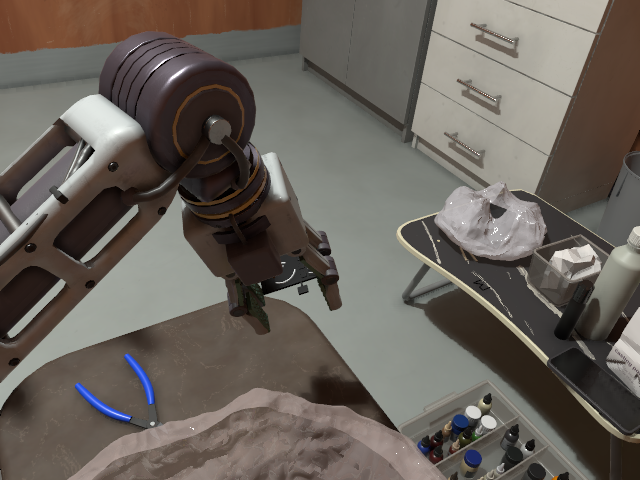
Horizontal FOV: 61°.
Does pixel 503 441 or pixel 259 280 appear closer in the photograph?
pixel 259 280

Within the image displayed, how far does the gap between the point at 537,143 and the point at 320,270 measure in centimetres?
131.8

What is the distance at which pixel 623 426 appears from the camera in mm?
816

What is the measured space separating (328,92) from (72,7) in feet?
3.569

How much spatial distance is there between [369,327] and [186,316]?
68.1cm

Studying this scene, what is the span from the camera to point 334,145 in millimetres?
2053

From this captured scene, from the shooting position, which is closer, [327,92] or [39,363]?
[39,363]

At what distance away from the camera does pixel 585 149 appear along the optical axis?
1.641 meters

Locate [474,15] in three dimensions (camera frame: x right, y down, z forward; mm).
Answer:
(467, -679, 1651)

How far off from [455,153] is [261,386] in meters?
1.418

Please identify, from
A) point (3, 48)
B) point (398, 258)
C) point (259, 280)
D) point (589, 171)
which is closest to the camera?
point (259, 280)

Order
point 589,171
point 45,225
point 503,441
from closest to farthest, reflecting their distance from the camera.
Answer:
1. point 45,225
2. point 503,441
3. point 589,171

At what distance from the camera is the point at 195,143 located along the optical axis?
313 millimetres

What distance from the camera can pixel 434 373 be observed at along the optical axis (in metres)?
1.233

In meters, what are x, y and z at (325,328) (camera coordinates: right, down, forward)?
(0.013, 0.213, 1.314)

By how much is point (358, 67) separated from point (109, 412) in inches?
73.76

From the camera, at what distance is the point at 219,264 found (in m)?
0.419

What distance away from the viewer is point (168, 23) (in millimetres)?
2390

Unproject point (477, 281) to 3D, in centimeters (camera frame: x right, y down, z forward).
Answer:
(30.7, 8.1, 106.3)

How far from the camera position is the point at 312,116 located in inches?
88.01

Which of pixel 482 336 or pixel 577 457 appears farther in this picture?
pixel 482 336

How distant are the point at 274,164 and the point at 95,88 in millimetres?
2151

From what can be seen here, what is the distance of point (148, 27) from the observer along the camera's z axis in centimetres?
235.6
